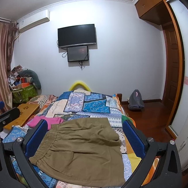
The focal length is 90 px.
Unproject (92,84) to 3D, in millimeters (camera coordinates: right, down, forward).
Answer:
(-39, -182, 1801)

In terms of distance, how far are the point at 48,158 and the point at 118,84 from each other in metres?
1.768

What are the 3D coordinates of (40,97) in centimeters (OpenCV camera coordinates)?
(-82.7, 5.7, 119.8)

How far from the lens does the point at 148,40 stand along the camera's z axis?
147.0cm

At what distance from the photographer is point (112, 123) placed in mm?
577

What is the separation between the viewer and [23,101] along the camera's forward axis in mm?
1377

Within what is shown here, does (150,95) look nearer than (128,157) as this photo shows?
No

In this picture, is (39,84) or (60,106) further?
(39,84)

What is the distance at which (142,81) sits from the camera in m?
1.802

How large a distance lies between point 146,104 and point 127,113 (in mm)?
717

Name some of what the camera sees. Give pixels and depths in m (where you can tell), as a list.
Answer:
- grey backpack [135,101]: 1.625 m
- pink garment [48,121]

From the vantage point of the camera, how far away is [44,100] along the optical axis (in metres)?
1.132

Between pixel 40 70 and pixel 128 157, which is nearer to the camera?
pixel 128 157

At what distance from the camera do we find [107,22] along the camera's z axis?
1358 mm

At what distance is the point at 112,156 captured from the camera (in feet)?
1.005

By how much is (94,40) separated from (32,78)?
4.807 feet

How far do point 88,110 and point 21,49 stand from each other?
7.179 ft

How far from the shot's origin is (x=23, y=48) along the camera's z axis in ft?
4.662
